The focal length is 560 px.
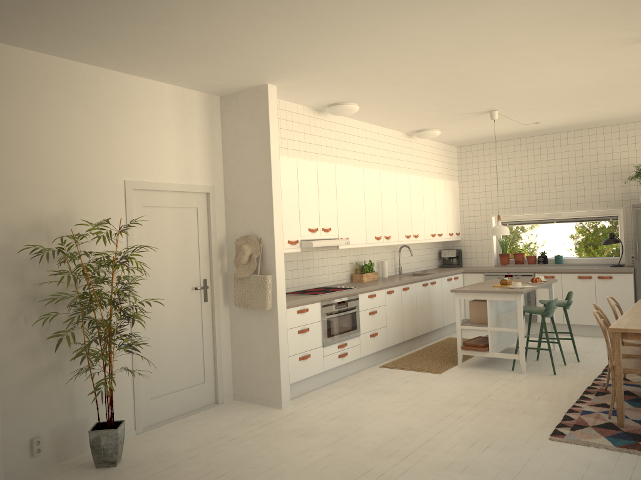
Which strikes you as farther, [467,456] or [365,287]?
[365,287]

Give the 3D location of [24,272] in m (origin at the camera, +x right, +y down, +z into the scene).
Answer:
(-2.01, 0.25, 3.77)

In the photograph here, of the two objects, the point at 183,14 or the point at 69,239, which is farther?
the point at 69,239

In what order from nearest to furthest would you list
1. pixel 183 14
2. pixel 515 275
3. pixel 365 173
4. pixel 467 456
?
pixel 183 14, pixel 467 456, pixel 365 173, pixel 515 275

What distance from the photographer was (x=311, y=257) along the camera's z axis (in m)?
6.36

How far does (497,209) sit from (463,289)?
306 centimetres

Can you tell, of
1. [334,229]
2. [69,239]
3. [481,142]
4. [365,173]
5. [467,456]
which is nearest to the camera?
[467,456]

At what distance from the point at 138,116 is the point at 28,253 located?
56.1 inches

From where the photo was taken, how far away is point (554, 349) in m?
6.77

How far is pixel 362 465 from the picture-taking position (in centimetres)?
363

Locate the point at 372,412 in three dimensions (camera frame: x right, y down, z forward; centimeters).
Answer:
(44, 150, 471)

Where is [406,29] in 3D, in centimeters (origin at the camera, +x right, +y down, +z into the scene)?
(59, -141, 378)

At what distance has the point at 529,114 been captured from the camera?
678 cm

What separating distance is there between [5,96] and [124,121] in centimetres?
91

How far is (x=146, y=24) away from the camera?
349cm

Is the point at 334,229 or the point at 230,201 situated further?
the point at 334,229

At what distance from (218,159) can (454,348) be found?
393 cm

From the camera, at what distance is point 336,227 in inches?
244

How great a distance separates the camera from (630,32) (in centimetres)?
404

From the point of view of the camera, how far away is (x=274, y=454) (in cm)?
388

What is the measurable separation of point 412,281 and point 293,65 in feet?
11.7

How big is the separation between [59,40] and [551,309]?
5.08m

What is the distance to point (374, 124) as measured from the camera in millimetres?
6974
